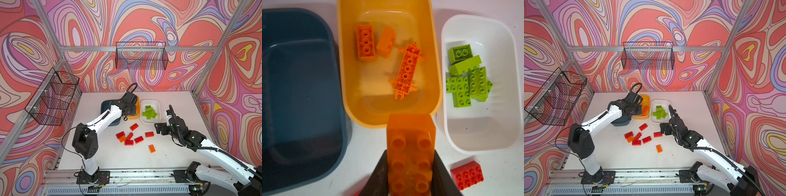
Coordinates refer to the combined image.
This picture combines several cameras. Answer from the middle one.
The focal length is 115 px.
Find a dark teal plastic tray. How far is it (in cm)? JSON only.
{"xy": [297, 97], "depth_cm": 22.1}
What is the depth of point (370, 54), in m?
0.232
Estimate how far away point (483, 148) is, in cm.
21.2
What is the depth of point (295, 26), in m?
0.200
